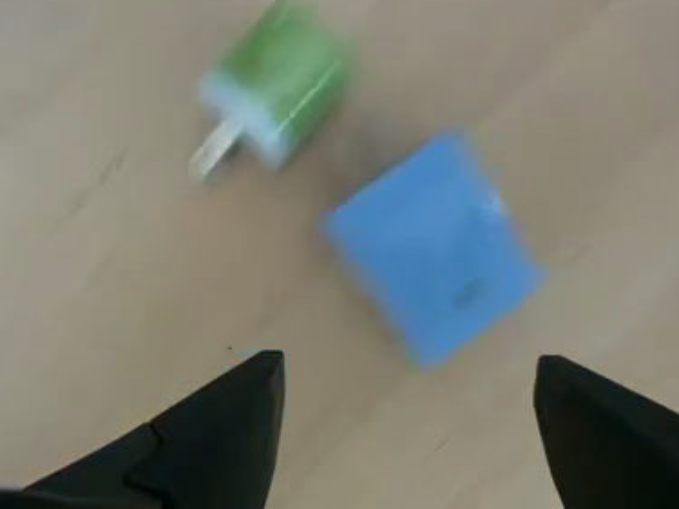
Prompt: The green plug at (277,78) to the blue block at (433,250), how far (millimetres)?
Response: The distance is about 64 millimetres.

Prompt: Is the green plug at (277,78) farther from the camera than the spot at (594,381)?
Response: yes

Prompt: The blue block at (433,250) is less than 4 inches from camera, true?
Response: no

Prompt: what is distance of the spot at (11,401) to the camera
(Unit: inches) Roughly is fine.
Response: Roughly 7 inches from the viewpoint.

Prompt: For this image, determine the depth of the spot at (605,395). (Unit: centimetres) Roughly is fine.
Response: It's about 8 centimetres away.

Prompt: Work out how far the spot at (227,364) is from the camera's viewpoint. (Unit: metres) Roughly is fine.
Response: 0.19 metres or so.

